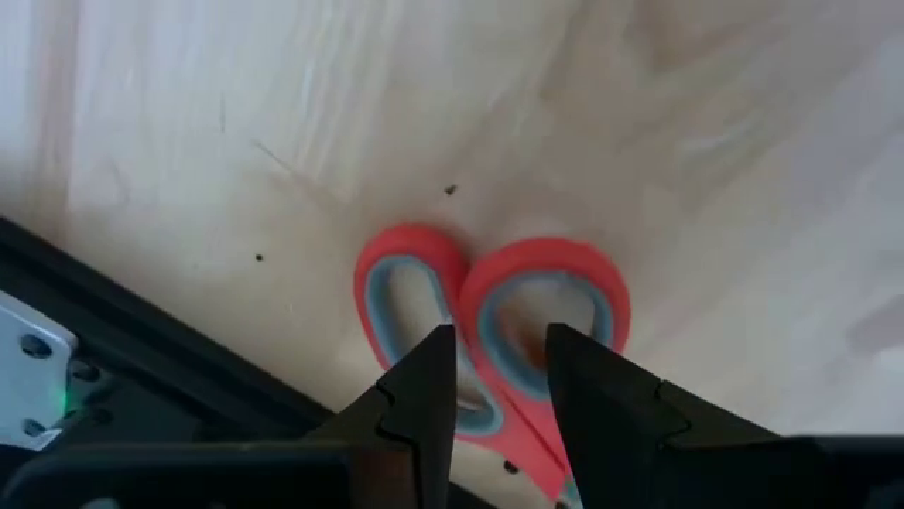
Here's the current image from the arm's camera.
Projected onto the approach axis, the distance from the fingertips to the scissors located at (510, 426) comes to 0.7 centimetres.
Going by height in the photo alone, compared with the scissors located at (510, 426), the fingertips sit higher.
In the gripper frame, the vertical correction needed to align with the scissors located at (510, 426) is 3.1 centimetres down.
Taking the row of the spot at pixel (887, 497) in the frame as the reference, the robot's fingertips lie above it.
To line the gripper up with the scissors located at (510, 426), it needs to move 0.5 centimetres to the right.
